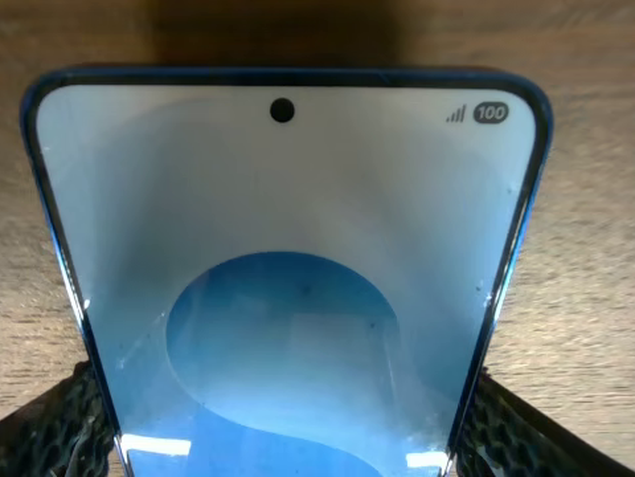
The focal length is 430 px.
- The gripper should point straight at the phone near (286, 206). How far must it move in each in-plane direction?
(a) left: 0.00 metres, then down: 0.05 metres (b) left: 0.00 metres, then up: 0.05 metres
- b
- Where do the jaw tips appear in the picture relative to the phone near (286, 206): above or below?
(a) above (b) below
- b
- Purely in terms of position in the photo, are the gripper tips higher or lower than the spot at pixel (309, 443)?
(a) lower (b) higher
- b
